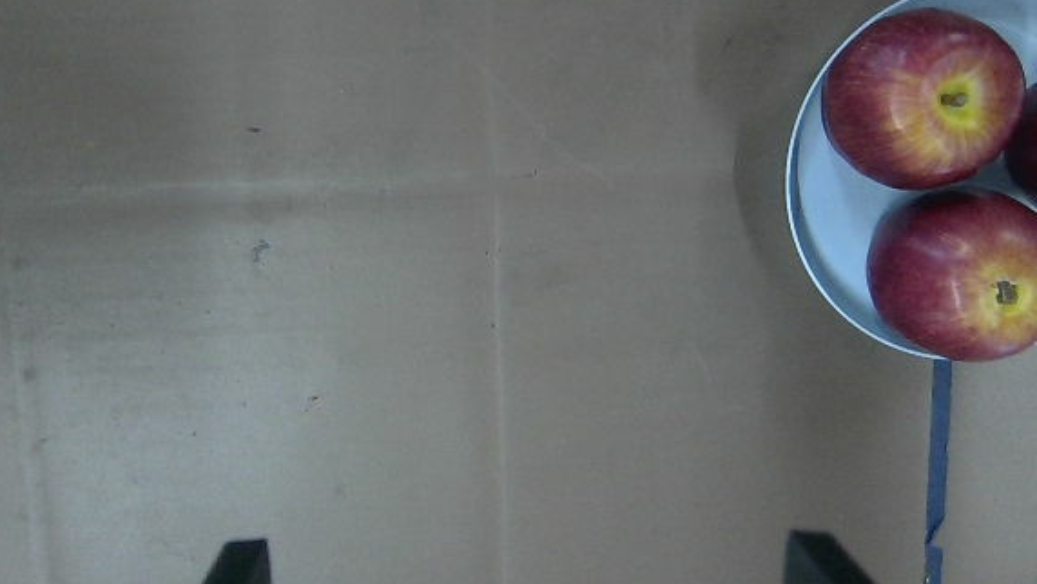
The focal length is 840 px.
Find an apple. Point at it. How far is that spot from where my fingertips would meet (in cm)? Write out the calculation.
Where the fingertips would meet: at (522, 555), depth ≈ 16.0 cm
Apple: at (925, 87), depth ≈ 34.9 cm
Forward = object depth − fingertip depth = 34.9 − 16.0 = 18.9 cm
Right of the fingertips ≈ 18.1 cm
Down from the fingertips ≈ -12.6 cm
Straight-line distance = √(forward² + right² + down²) = √(18.9² + 18.1² + (-12.6)²) = 29.0 cm
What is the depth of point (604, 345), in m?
0.433
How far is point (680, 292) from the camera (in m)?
0.429
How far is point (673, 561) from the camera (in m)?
0.446
